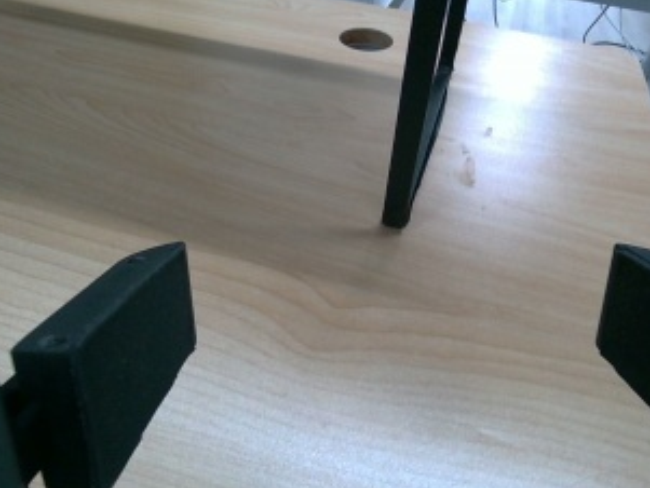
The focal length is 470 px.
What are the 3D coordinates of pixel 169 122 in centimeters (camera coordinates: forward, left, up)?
(32.5, 10.5, 8.3)

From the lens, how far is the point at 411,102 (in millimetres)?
205

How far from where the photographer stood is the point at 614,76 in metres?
0.39

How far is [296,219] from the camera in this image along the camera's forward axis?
0.27 m

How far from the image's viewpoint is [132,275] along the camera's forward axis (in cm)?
8.1

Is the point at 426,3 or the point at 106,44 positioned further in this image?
the point at 106,44

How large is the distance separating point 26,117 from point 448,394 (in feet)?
1.04

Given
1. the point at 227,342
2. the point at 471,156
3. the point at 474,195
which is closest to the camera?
the point at 227,342

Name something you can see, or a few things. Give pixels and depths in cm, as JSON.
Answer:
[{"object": "shelf", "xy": [415, 109], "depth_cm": 20.6}]

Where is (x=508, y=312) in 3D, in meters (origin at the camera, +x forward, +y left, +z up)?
(0.224, -0.090, -0.033)

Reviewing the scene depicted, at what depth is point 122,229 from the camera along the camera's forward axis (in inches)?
10.10

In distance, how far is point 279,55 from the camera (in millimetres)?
397

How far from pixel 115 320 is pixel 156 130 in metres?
0.27

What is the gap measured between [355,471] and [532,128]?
0.27 meters

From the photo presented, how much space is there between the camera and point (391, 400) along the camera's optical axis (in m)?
0.19

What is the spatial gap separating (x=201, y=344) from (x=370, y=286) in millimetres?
83

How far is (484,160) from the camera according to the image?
0.31m

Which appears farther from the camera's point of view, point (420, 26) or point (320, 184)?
point (320, 184)
